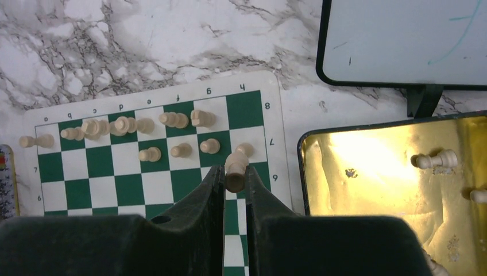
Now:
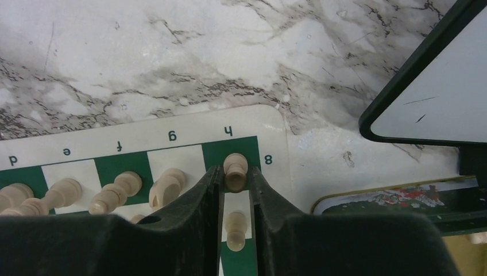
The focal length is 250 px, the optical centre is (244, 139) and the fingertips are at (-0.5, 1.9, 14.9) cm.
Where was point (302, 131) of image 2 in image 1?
[290, 87]
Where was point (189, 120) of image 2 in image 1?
[219, 81]
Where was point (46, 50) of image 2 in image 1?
[146, 45]
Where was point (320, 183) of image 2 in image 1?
[304, 124]
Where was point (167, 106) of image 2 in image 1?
[207, 73]
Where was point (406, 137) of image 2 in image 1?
[351, 80]
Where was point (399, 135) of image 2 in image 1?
[345, 78]
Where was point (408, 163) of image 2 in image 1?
[367, 109]
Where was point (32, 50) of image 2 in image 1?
[140, 46]
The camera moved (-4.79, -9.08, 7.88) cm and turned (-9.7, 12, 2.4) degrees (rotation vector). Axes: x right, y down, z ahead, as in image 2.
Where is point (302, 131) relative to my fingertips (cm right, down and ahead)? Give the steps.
Match in image 1: (290, 87)
Lens distortion: small
Corrected for the turn = (290, 87) rotated by (9.7, -12, -2.4) degrees = (235, 41)
Parallax in y = 41 - 131 = -90 px
Pixels from centre = 41 - 139 = -98 px
Depth = (focal length * move down - pixels from centre * move ahead) / parallax = (250 * (-9.08) - (-98) * 7.88) / (-90) = (-2270 - (-772.24)) / (-90) = -1497.76 / (-90) = 16.6 cm
Right of the camera = (x - centre x) * depth / focal length = (302 - 244) * 16.6 / 250 = 3.9 cm
Down from the camera = (y - centre y) * depth / focal length = (131 - 139) * 16.6 / 250 = -0.5 cm
Offset = (right, down, depth) - fingertips = (3.9, -0.5, 16.6) - (-0.5, 1.9, 14.9) = (4.4, -2.4, 1.7) cm
If I closed now, would that point be between the fingertips? no
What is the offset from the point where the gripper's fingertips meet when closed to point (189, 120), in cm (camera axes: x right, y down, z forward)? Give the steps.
Match in image 1: (219, 81)
Lens distortion: small
Corrected for the turn = (219, 81) rotated by (9.7, -12, -2.4) degrees = (157, 32)
Parallax in y = 32 - 120 = -88 px
Pixels from centre = 32 - 139 = -107 px
Depth = (focal length * move down - pixels from centre * move ahead) / parallax = (250 * (-9.08) - (-107) * 7.88) / (-88) = (-2270 - (-843.16)) / (-88) = -1426.84 / (-88) = 16.2 cm
Right of the camera = (x - centre x) * depth / focal length = (189 - 244) * 16.2 / 250 = -3.6 cm
Down from the camera = (y - centre y) * depth / focal length = (120 - 139) * 16.2 / 250 = -1.2 cm
Offset = (right, down, depth) - fingertips = (-3.6, -1.2, 16.2) - (-0.5, 1.9, 14.9) = (-3.1, -3.1, 1.3) cm
If I closed now, would that point be between the fingertips? no
